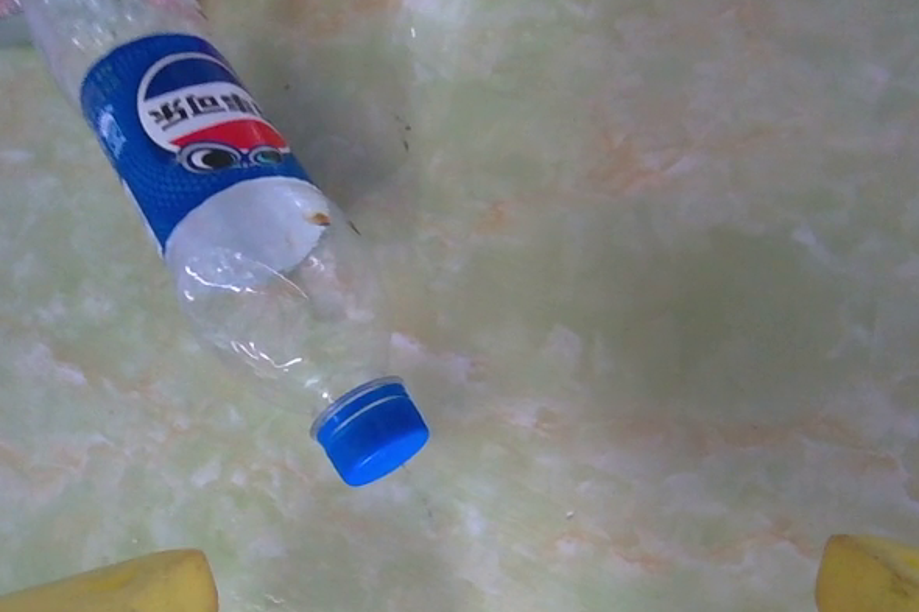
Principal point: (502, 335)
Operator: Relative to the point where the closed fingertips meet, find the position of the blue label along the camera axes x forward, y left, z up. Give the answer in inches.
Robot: (4.0, 4.1, 4.0)
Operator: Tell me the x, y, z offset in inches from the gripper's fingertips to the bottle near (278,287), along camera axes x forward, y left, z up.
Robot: (3.5, 2.7, 2.0)
